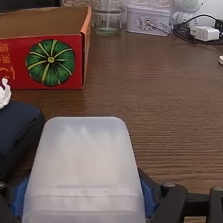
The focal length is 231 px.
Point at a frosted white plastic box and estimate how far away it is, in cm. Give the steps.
Position in the image: (83, 174)
Edge pixels: (29, 179), (139, 179)
Size in pixels = 139 - 29 = 110 px
Physical size ≈ 5.4 cm
Depth = focal length · physical size / size in pixels = 231 · 5.4 / 110 = 11.3 cm
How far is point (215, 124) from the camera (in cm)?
22.5
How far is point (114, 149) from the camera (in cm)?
12.5
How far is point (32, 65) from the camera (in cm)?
26.4
